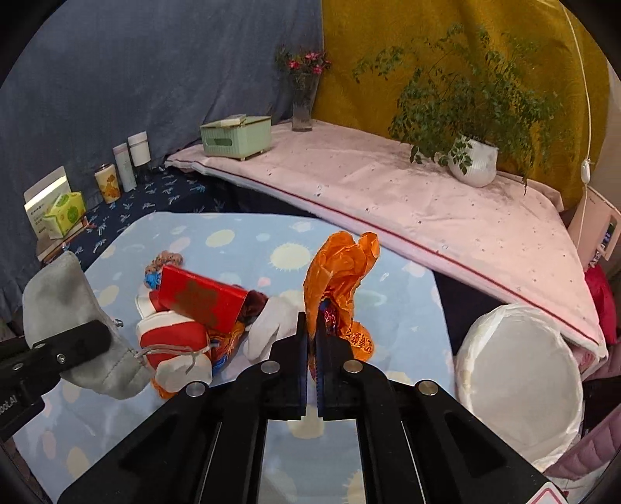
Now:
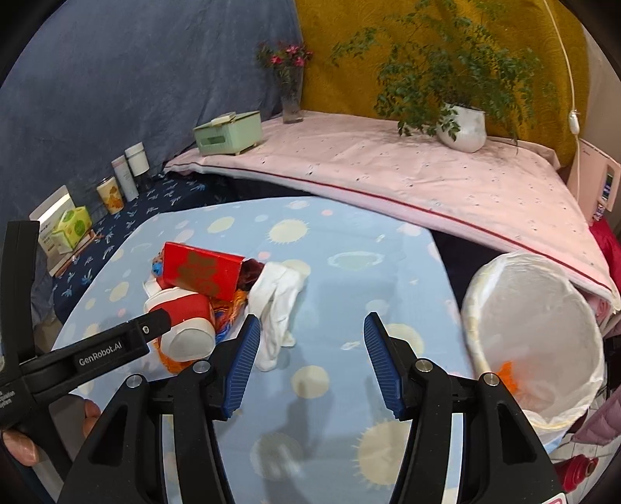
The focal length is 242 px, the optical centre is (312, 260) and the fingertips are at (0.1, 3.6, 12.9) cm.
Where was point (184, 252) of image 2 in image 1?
[184, 279]
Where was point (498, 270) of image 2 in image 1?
[496, 322]
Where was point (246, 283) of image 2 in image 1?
[246, 317]
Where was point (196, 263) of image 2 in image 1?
[196, 292]
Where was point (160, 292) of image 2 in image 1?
[154, 314]
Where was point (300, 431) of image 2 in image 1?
[294, 469]
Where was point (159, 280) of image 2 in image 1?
[153, 299]
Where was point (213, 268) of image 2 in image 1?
[214, 299]
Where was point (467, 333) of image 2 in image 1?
[460, 386]
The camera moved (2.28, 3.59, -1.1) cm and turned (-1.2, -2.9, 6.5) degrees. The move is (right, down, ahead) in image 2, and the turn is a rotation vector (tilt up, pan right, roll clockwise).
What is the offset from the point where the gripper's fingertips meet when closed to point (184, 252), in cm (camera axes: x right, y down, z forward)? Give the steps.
Match in image 1: (184, 279)
Lens distortion: too large to triangulate
Estimated depth ≈ 22.9 cm
Right of the camera ≈ -13.5 cm
Down from the camera ≈ -0.9 cm
Offset = (right, down, depth) − fingertips = (-13.5, -0.9, 22.9) − (0.1, 3.6, 12.9) = (-13.6, -4.5, 10.0) cm
Would the fingertips close on that exact spot? no
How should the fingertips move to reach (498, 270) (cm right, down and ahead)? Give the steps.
Match in image 1: (496, 322)
Lens distortion: too large to triangulate
Estimated depth ≈ 24.4 cm
Right of the camera ≈ 24.3 cm
Down from the camera ≈ 1.2 cm
Offset = (right, down, depth) − fingertips = (24.3, 1.2, 24.4) − (0.1, 3.6, 12.9) = (24.2, -2.4, 11.5) cm
Would the fingertips close on that exact spot? no
